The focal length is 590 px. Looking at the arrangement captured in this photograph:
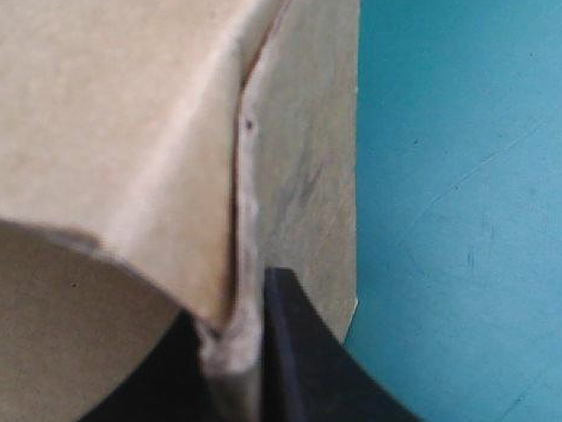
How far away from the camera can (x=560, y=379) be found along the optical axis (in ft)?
0.741

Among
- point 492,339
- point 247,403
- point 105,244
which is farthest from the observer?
point 492,339

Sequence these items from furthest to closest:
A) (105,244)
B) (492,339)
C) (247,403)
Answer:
(492,339) > (247,403) > (105,244)

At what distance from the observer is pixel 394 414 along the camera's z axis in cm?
7.5

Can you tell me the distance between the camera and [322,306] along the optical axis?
17.0 centimetres

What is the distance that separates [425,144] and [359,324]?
3.25 inches

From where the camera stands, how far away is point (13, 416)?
0.201 meters

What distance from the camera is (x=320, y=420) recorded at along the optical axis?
0.072 metres

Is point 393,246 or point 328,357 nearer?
point 328,357

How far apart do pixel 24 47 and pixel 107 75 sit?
0.015 metres

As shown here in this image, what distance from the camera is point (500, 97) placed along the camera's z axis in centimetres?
26.0

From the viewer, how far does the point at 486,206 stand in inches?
9.79

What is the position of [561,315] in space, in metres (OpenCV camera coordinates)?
(0.103, 0.038, 0.231)

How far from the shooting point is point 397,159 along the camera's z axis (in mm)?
264

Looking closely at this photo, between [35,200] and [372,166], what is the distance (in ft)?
0.698

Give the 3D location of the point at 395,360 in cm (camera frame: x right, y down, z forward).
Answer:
(4.4, 5.8, 24.1)

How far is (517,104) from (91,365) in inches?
7.81

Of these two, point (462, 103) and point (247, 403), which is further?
point (462, 103)

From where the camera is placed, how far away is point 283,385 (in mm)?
81

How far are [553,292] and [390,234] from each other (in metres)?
0.063

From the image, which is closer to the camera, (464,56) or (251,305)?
(251,305)

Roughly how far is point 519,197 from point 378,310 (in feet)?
0.239

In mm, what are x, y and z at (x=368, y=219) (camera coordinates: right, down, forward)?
(37, 4, 259)
